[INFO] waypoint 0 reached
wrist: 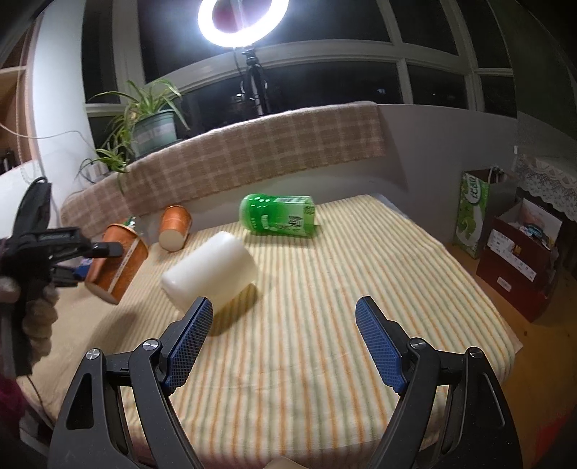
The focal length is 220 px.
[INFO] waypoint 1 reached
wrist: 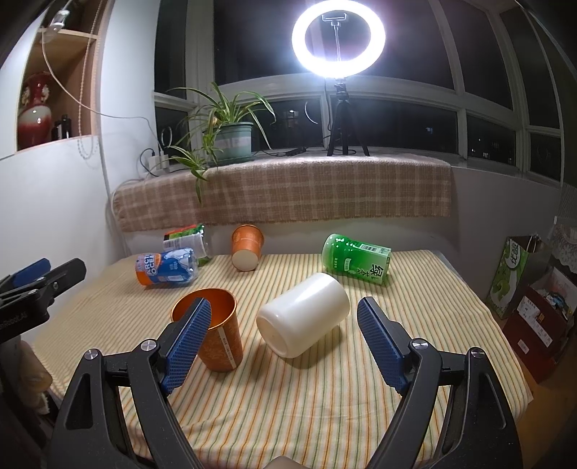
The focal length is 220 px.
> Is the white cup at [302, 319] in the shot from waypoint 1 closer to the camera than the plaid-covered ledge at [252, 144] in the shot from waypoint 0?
Yes.
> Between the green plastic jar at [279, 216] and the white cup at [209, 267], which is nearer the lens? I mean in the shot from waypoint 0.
The white cup.
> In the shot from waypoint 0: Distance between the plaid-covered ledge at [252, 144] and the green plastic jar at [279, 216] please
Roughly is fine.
18cm.
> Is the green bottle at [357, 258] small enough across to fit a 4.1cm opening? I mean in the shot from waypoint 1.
No.
